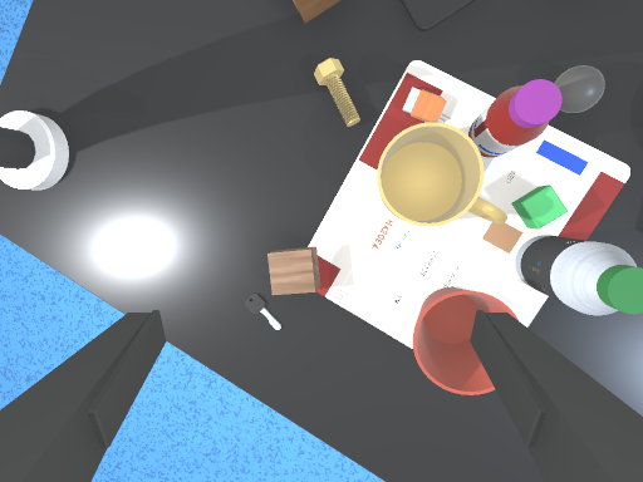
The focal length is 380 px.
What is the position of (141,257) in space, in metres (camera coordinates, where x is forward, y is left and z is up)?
(0.444, 0.212, -0.020)

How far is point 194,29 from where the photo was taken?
413 mm

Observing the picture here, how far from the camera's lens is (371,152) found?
0.390 meters

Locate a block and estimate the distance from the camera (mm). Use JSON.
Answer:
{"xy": [294, 270], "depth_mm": 380}

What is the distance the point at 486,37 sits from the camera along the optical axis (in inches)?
14.42

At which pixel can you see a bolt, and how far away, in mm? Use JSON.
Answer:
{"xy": [337, 88], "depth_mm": 374}

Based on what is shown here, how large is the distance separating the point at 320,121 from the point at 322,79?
0.041 metres

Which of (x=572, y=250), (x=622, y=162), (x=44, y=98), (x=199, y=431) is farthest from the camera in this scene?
(x=199, y=431)

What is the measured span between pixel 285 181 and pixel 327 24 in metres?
0.166

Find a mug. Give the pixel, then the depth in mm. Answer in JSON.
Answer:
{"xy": [433, 176], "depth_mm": 378}

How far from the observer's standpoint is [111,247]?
1.476ft

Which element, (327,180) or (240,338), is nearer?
(327,180)

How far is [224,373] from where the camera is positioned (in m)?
0.438

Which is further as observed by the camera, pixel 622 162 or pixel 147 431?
pixel 147 431

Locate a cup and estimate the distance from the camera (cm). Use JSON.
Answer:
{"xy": [451, 339], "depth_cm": 38.7}

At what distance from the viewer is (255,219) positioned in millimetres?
418

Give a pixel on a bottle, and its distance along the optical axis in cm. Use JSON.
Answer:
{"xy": [582, 274], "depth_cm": 26.6}

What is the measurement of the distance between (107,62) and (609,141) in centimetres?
53.4

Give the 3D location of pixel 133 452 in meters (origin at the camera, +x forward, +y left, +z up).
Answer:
(1.366, 0.679, -0.766)

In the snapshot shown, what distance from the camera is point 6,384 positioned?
1435mm

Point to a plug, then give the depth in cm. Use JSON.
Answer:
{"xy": [423, 106], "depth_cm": 36.8}

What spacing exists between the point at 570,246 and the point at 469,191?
8.9 centimetres

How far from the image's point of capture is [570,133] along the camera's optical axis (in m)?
0.361
